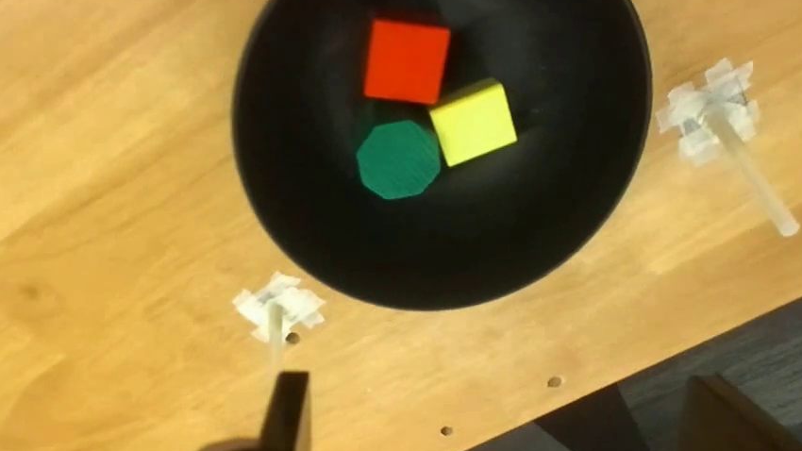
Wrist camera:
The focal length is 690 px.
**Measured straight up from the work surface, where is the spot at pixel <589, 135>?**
Approx. 3.0 centimetres

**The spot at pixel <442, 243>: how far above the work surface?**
Approx. 3.0 centimetres

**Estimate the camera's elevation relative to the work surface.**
Approx. 33.4 centimetres

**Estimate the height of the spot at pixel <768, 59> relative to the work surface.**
Approx. 0.0 centimetres

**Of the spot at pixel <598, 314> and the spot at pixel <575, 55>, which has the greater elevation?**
The spot at pixel <575, 55>

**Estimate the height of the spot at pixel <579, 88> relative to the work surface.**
Approx. 2.3 centimetres

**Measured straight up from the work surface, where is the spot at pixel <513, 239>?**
Approx. 3.5 centimetres

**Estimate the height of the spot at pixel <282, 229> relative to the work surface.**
Approx. 4.1 centimetres

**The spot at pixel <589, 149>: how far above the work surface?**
Approx. 3.3 centimetres

